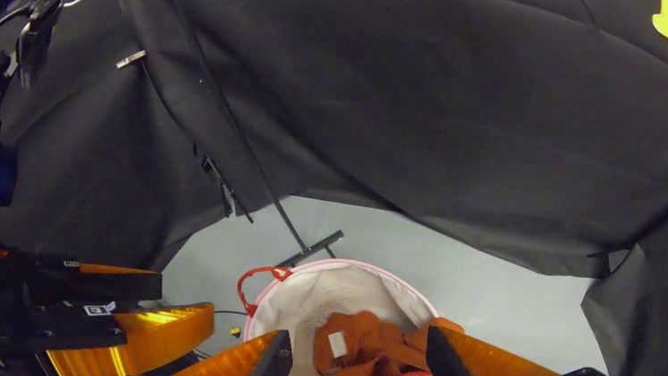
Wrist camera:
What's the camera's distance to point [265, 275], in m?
1.026 m
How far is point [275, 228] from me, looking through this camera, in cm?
118.1 cm
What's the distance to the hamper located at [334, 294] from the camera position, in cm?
65.2 cm
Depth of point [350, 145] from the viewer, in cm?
84.1 cm
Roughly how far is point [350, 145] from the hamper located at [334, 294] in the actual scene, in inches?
18.9 in
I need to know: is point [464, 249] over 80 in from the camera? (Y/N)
N
